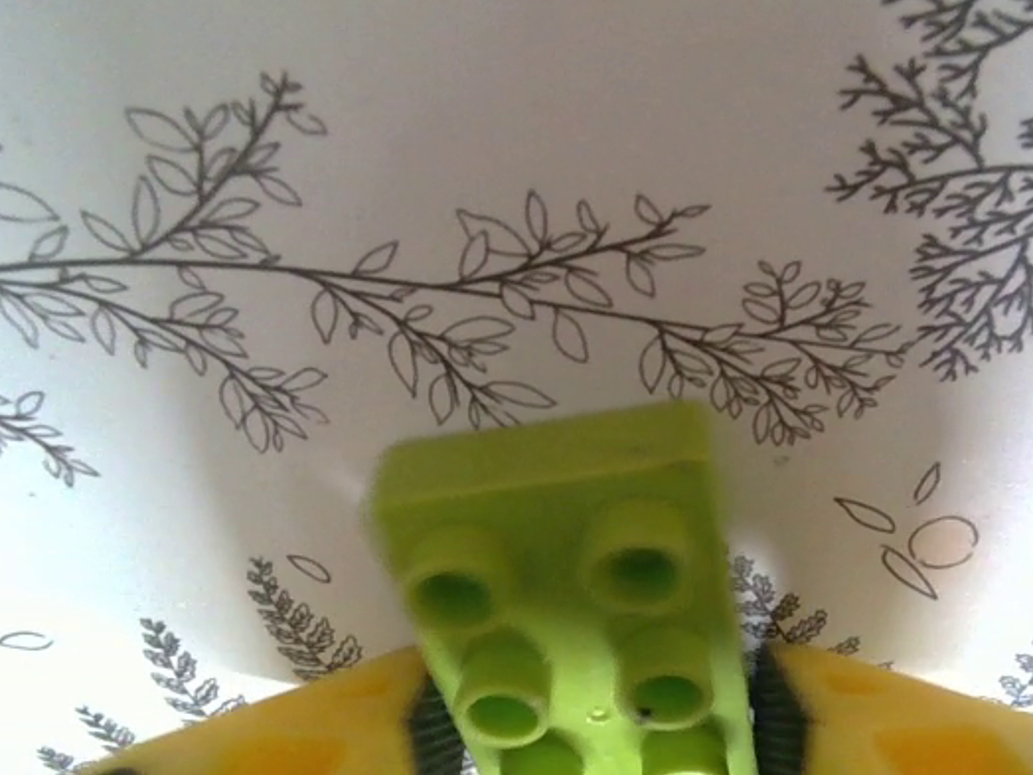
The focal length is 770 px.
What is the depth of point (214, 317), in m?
0.069
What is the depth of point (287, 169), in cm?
6.2
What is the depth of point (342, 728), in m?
0.071
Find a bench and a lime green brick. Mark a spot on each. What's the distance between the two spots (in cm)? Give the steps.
Bench: pixel (548, 159), depth ≈ 6.1 cm
Lime green brick: pixel (548, 515), depth ≈ 6.9 cm
Difference across the image ≈ 2.9 cm
Depth difference = 6.9 - 6.1 = 0.8 cm
Straight-line distance = √(difference across the image² + depth difference²) = √(2.9² + 0.8²) = 3.0 cm
